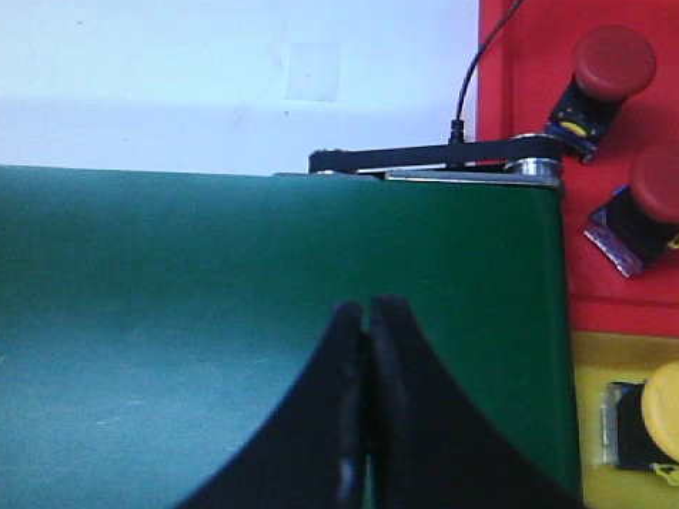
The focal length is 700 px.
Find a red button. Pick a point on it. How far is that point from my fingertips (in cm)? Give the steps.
Where the fingertips would meet: at (384, 355), depth: about 11.7 cm
Red button: at (614, 59), depth: about 32.6 cm
Forward = object depth - fingertip depth = 32.6 - 11.7 = 20.9 cm
Right of the fingertips: about 11.1 cm
Down from the fingertips: about -8.0 cm
Distance = sqrt(forward^2 + right^2 + down^2) = sqrt(20.9^2 + 11.1^2 + (-8.0)^2) = 25.0 cm
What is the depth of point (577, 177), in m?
0.381
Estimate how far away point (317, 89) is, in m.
0.410
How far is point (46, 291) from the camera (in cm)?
28.9
